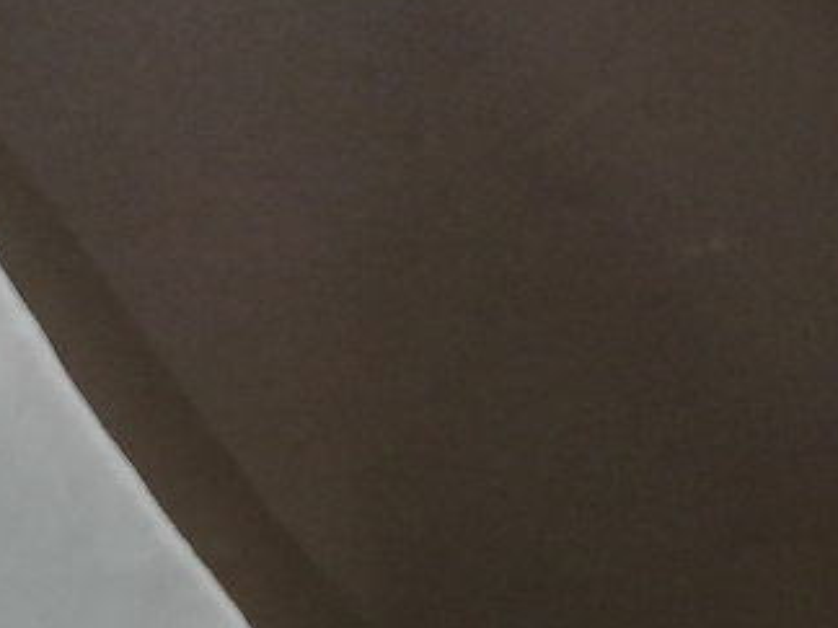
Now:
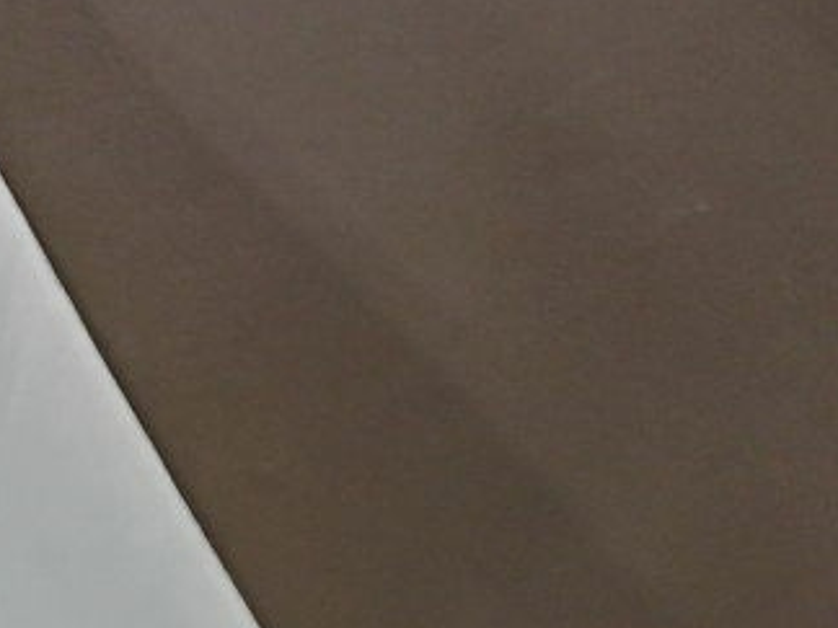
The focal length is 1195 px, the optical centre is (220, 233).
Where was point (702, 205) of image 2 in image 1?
[715, 243]
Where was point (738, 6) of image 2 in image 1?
[753, 16]
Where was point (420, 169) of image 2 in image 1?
[392, 202]
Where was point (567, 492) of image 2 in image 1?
[564, 576]
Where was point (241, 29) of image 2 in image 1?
[189, 43]
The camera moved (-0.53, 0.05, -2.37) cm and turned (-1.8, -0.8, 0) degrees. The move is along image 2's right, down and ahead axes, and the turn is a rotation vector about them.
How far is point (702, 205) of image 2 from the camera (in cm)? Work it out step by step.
In image 1: (715, 243)
Lens distortion: small
Corrected for the turn = (715, 243) rotated by (1.8, 0.8, 0) degrees = (735, 205)
Disparity in x = 735 - 702 = 33 px
Pixels from centre = 735 - 220 = 515 px
Depth = (focal length × move right - pixels from centre × move ahead) / disparity = (1195 × (-0.53) - 515 × (-2.37)) / 33 = (-633.35 - (-1220.55)) / 33 = 587.2 / 33 = 17.8 cm
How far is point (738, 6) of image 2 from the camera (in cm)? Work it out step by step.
In image 1: (753, 16)
Lens distortion: small
Corrected for the turn = (753, 16) rotated by (1.8, 0.8, 0) degrees = (777, -25)
Disparity in x = 777 - 738 = 39 px
Pixels from centre = 777 - 220 = 557 px
Depth = (focal length × move right - pixels from centre × move ahead) / disparity = (1195 × (-0.53) - 557 × (-2.37)) / 39 = (-633.35 - (-1320.09)) / 39 = 686.74 / 39 = 17.6 cm
